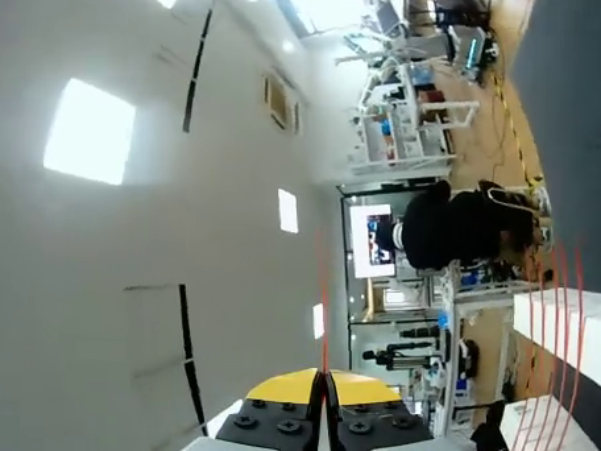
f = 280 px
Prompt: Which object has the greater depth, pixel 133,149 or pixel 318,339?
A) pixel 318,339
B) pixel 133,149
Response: A) pixel 318,339

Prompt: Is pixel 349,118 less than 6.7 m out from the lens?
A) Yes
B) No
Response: A) Yes

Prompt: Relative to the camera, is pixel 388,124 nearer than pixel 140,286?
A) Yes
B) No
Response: B) No

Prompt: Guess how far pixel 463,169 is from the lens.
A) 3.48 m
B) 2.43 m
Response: A) 3.48 m

